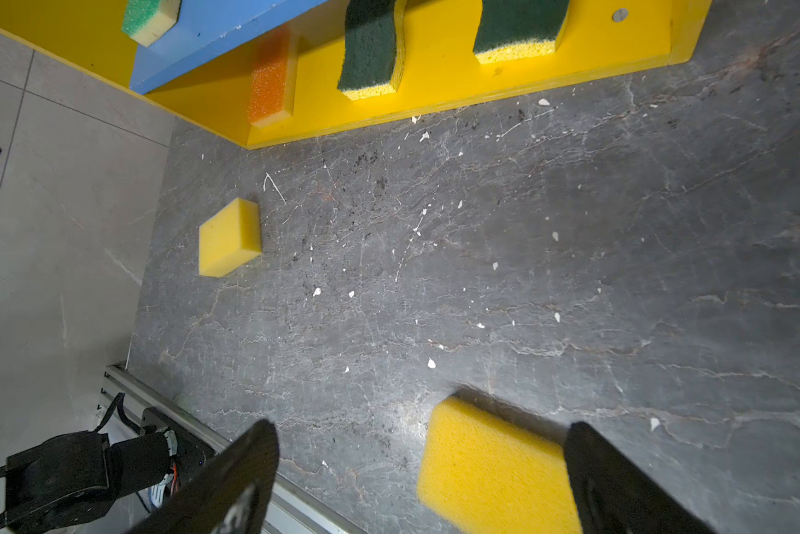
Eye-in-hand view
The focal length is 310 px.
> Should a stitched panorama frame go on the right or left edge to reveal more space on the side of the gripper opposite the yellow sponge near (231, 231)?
right
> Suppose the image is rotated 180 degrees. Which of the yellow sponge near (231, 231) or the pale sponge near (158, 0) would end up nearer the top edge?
the yellow sponge
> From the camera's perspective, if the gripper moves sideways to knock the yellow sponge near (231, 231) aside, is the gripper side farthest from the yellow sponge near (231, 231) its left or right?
right
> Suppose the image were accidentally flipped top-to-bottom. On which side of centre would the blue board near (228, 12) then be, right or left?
left
